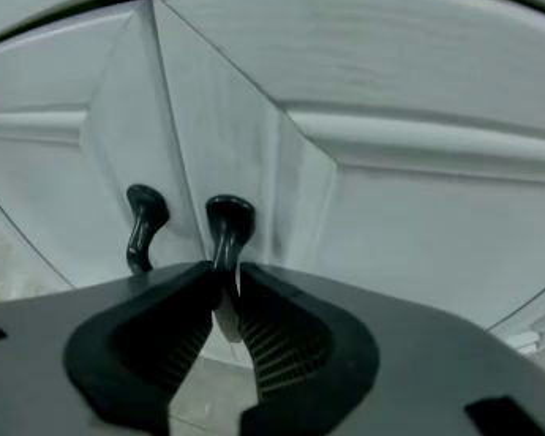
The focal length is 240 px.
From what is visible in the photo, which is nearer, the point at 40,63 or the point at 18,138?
the point at 40,63

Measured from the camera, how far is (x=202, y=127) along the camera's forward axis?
0.210 ft

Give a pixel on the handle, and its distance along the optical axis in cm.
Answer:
(228, 223), 10.6 cm

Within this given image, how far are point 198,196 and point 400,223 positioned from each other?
0.258 ft

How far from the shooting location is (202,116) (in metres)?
0.06

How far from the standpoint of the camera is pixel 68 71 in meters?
0.05

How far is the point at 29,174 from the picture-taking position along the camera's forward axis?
0.322 ft

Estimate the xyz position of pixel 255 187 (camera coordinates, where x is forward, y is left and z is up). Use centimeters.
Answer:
(8.0, 0.6, 1.0)

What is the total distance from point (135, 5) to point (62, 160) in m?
0.08

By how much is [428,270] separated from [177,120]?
12.4 cm

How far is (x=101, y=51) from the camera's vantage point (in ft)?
0.15

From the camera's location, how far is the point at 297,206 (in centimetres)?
8.4

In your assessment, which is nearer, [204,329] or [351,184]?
[351,184]

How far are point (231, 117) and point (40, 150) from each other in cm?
10.4

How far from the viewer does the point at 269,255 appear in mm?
125

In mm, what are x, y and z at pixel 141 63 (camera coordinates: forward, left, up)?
(49, 35, 40)

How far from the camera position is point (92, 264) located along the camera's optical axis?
0.18 m

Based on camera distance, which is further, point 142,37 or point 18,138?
point 18,138
